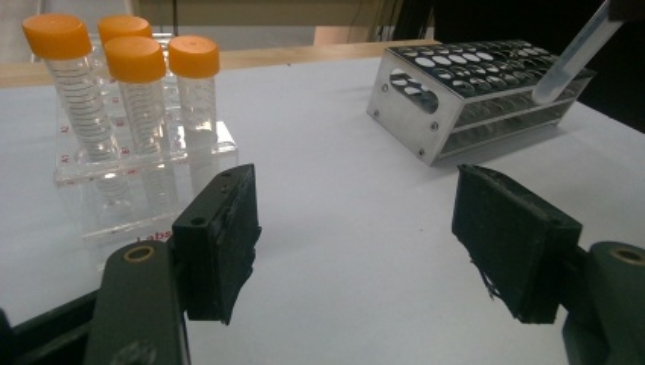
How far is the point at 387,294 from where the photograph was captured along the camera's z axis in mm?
205

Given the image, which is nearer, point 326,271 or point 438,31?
point 326,271

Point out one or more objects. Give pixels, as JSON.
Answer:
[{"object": "clear rack", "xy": [143, 172]}]

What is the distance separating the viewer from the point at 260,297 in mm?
189

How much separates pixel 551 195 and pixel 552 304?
11.49 inches

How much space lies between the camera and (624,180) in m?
0.354

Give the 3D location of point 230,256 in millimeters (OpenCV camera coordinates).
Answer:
(-21, 17, 77)

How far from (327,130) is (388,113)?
0.216ft

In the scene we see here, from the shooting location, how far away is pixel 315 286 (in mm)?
200

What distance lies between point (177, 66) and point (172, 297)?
0.366 ft

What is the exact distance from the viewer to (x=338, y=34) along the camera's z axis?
1932 millimetres

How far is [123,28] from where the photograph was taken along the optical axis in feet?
0.457

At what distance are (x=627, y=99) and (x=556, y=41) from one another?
0.257 m

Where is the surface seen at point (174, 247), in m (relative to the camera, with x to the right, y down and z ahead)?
(-0.032, 0.014, 0.071)

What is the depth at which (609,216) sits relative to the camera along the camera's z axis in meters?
0.303

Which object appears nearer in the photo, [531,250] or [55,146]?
[531,250]

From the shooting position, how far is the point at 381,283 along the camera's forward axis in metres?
0.210
